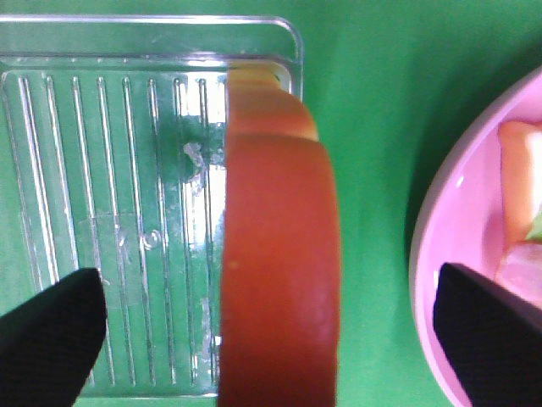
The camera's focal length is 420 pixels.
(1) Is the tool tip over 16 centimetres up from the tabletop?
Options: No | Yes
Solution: No
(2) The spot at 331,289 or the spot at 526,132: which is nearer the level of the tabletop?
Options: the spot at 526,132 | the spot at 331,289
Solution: the spot at 526,132
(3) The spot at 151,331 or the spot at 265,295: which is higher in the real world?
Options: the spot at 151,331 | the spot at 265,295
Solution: the spot at 265,295
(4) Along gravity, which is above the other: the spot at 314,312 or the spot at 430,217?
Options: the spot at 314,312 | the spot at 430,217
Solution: the spot at 314,312
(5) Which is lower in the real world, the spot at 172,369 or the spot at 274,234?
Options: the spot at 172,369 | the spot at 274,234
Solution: the spot at 172,369
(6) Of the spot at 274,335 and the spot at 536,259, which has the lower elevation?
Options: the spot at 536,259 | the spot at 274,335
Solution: the spot at 536,259
